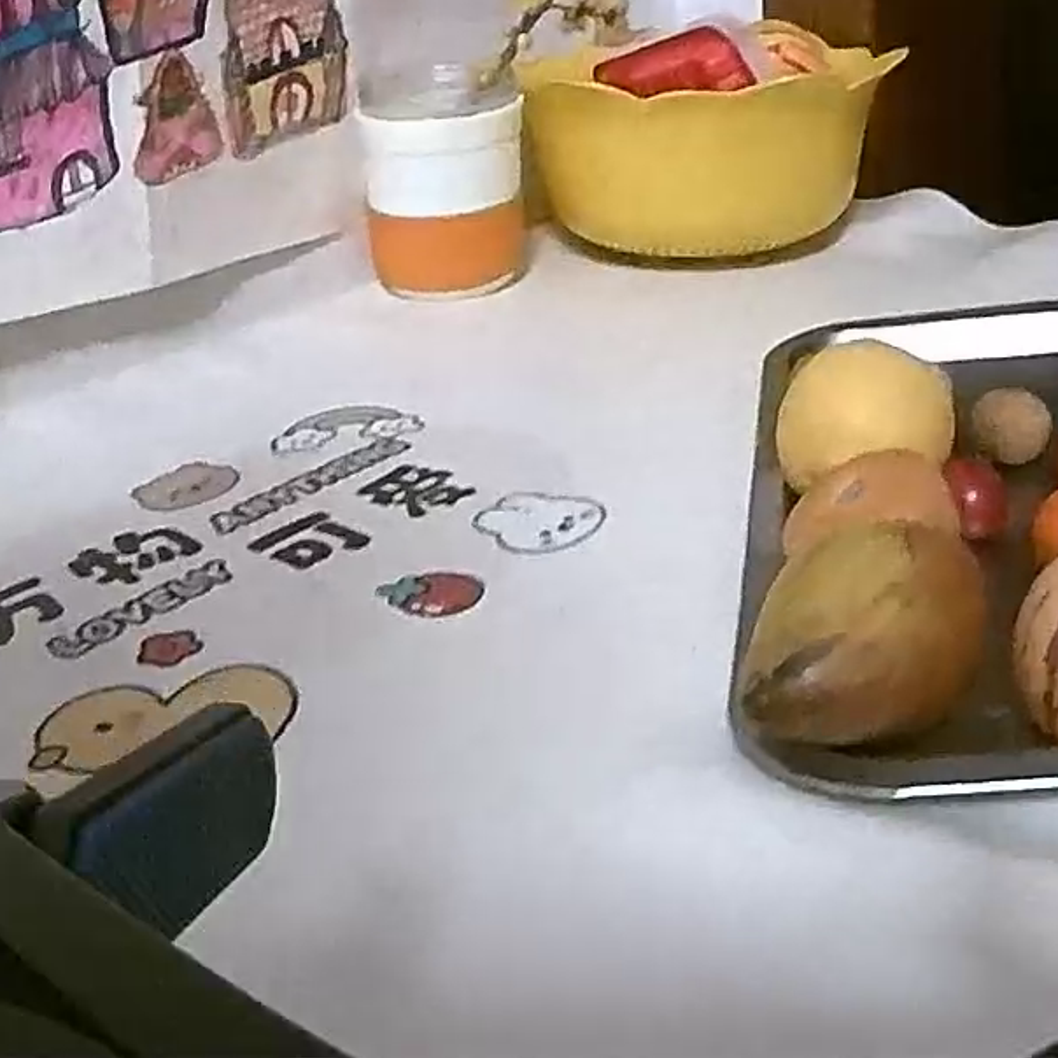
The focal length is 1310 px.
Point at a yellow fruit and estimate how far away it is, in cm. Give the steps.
Pixel: (867, 409)
Edges: (774, 427), (951, 392)
Apparent span = sqrt((951 - 774)^2 + (427 - 392)^2) = 180 px
Actual span: about 5.5 cm
Depth = focal length * actual span / apparent span = 1310 * 5.5 / 180 = 40.0 cm
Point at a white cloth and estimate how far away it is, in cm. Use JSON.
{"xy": [508, 825], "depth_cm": 27.3}
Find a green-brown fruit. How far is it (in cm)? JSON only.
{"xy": [867, 636], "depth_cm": 26.9}
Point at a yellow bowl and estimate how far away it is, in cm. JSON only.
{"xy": [710, 158], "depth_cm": 61.3}
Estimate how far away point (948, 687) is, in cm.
27.6
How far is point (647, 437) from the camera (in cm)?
47.2
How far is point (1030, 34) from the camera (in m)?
0.913
